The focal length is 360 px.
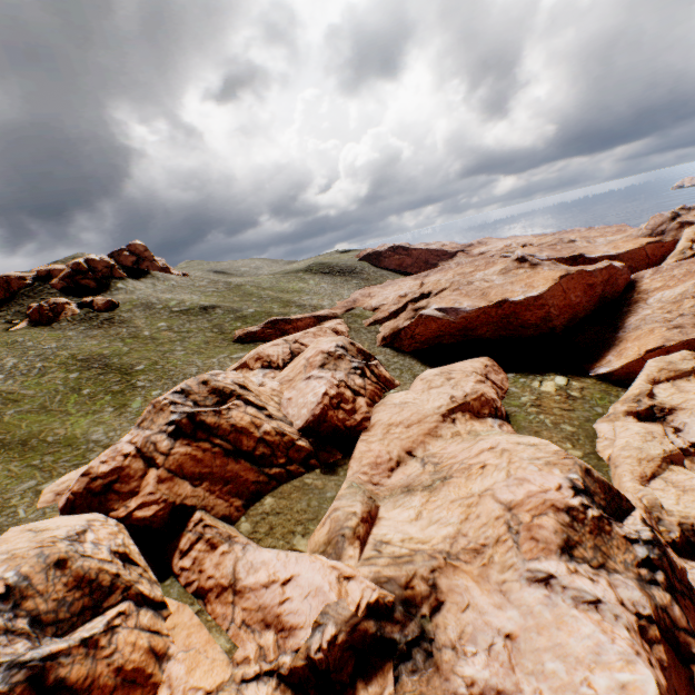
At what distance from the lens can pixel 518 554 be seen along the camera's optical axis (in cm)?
1822

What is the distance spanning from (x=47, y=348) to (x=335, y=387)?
139 feet

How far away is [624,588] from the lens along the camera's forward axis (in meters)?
15.9

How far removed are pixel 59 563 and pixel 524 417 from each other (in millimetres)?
36489

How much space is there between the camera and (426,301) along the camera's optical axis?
52659mm

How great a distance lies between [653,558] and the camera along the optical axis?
55.9 ft

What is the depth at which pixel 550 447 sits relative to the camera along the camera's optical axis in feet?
75.3

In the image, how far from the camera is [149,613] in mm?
18256

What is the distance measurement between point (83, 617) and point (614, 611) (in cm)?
2333

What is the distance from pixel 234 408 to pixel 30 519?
15.2 metres

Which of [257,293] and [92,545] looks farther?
[257,293]

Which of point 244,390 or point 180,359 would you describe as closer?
point 244,390

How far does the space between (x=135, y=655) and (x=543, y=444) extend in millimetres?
24924

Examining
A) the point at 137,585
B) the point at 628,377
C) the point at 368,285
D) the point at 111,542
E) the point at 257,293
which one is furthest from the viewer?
the point at 368,285

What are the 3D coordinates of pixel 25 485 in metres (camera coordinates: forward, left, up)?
(27.32, 24.86, -10.63)

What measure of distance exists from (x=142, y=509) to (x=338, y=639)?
47.6 feet

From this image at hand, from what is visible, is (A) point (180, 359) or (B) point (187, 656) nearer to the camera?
(B) point (187, 656)

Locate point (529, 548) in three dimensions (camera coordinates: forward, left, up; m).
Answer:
(18.03, -9.18, -10.15)

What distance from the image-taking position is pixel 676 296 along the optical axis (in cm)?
4777

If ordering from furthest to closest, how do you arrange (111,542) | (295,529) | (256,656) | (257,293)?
1. (257,293)
2. (295,529)
3. (111,542)
4. (256,656)

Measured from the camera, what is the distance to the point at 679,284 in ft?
165

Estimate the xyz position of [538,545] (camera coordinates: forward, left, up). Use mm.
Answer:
(17861, -9537, -9887)

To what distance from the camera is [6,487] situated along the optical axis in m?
26.9
